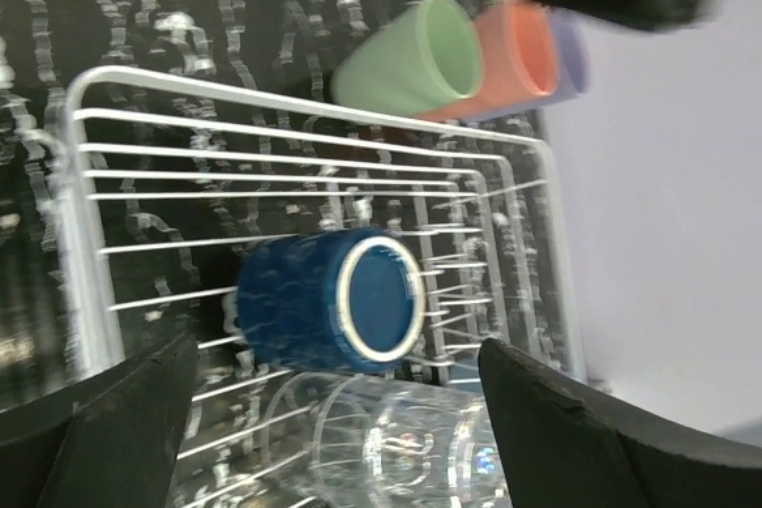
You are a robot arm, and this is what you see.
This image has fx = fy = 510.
Q: Raising the minimum range of a depth filter until one of the blue cup @ (x=328, y=301) or the pink cup @ (x=525, y=33) is dropped, which goes first?
A: the blue cup
Q: To crop this photo so the blue cup @ (x=328, y=301) is cut out but the pink cup @ (x=525, y=33) stays in, which side should be trimmed: left or right?
A: left
Q: To widen the gap between the blue cup @ (x=328, y=301) and the pink cup @ (x=525, y=33) by nudging only the pink cup @ (x=525, y=33), which side of the pink cup @ (x=525, y=33) do you touch, left or right, in the camera's view?
A: left
Q: Suppose a depth sensor read the blue cup @ (x=328, y=301) as exactly as far away as the pink cup @ (x=525, y=33), and the reading for the pink cup @ (x=525, y=33) was accurate. Was the reading for the blue cup @ (x=328, y=301) too low or too high?
A: too high
